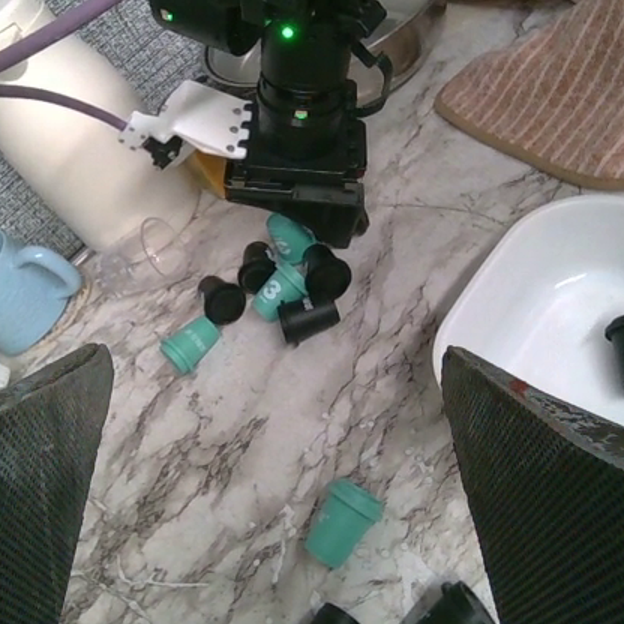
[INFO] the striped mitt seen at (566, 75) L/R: right
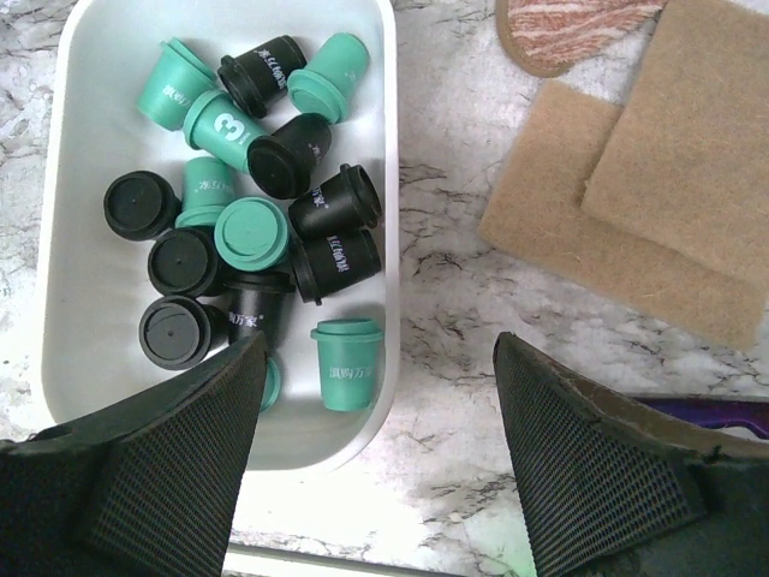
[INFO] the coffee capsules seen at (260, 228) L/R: left
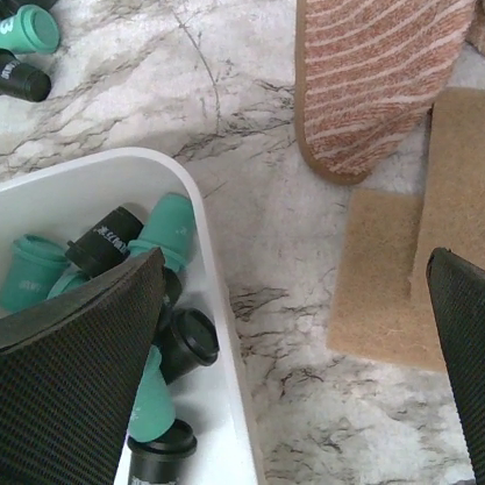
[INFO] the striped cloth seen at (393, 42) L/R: right
